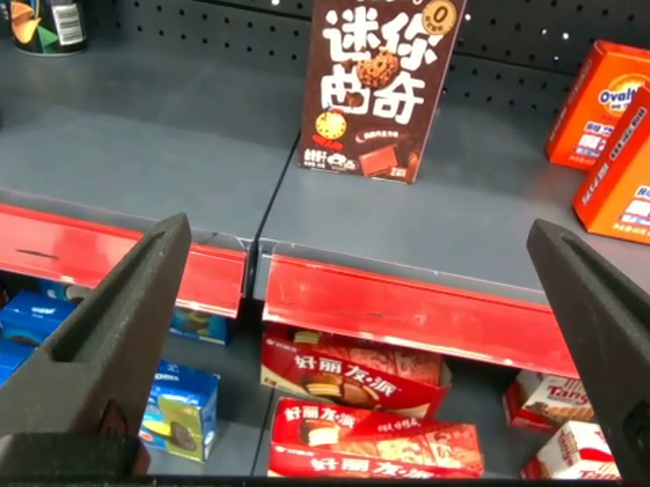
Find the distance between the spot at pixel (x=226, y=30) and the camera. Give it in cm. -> Close to 44.4 centimeters.
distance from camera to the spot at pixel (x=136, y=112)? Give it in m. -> Roughly 0.348 meters from the viewpoint.
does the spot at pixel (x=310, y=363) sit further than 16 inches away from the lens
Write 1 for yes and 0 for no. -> 1
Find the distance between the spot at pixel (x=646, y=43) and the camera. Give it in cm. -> 39.5 centimeters or so.
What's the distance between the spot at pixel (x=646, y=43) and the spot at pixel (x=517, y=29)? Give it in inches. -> Around 4.5 inches, point to point.
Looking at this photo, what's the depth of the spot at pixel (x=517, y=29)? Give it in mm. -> Roughly 410 millimeters.
